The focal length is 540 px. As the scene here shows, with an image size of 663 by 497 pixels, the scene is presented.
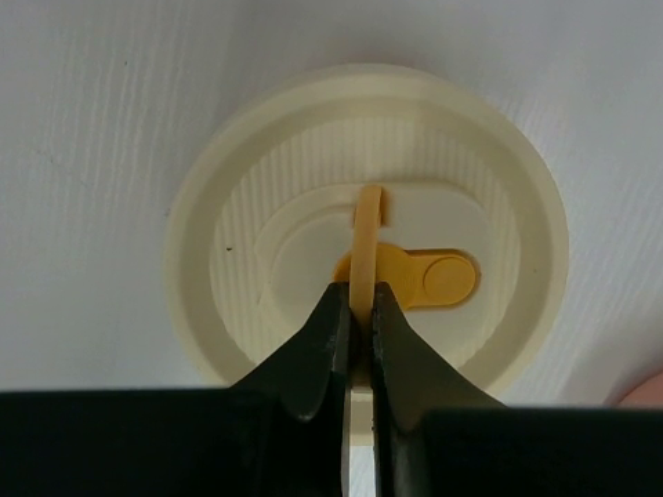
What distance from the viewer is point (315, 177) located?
6.11 inches

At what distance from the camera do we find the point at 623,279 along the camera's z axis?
0.241 metres

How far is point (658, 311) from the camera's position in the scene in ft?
0.816

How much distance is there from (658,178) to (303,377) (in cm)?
20.7

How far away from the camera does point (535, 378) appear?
0.259m

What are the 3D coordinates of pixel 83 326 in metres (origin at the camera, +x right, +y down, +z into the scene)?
(-0.106, 0.033, 0.236)

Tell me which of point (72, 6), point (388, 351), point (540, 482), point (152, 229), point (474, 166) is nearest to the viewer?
point (540, 482)

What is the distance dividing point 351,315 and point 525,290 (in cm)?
7.4

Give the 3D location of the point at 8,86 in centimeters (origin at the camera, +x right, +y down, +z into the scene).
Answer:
(-11.7, -5.9, 19.7)

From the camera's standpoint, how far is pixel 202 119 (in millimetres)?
205

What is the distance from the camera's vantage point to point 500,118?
14.6 cm

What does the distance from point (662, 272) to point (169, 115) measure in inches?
8.86

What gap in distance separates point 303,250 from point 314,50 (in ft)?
0.273

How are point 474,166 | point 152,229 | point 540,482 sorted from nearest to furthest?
point 540,482, point 474,166, point 152,229

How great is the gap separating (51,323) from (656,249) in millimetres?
268

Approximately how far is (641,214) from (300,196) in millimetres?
162

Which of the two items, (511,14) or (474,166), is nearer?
(474,166)

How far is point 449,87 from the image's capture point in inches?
5.62

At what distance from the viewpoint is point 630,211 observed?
0.228m

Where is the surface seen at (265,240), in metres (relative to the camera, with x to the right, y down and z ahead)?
(-0.019, -0.002, 0.160)

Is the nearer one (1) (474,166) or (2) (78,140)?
(1) (474,166)

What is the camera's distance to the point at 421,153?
15.2 cm

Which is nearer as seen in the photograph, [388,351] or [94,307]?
[388,351]
